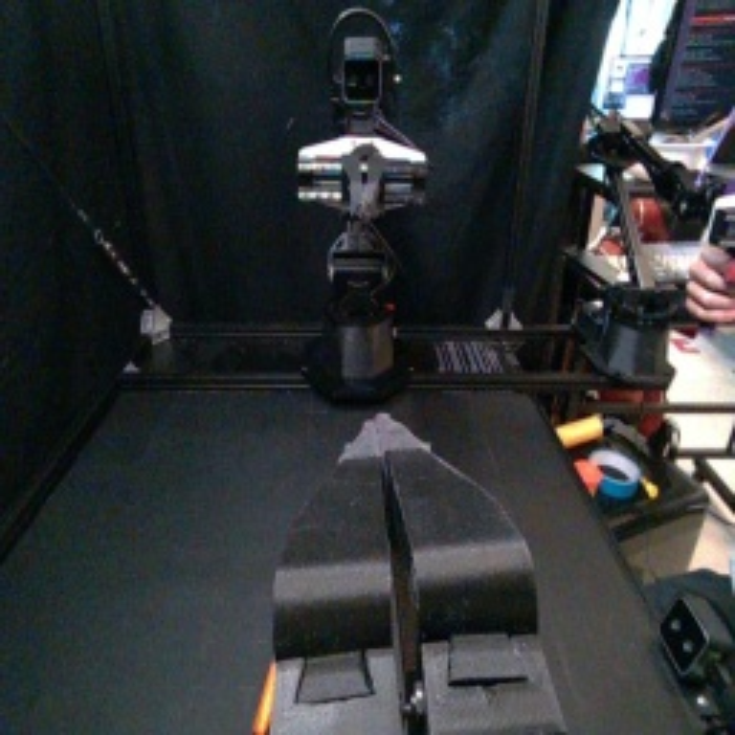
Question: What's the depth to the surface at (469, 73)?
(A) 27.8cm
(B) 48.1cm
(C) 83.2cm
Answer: (C)

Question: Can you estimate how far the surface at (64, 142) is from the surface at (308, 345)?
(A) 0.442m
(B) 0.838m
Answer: (A)

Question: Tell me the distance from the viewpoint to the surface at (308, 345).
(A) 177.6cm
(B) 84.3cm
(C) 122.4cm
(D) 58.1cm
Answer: (B)

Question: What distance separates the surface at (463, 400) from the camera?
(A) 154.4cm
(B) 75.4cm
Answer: (B)

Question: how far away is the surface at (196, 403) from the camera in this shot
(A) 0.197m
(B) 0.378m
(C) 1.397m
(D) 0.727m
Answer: (D)

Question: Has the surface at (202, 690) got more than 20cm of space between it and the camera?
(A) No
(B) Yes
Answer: (B)

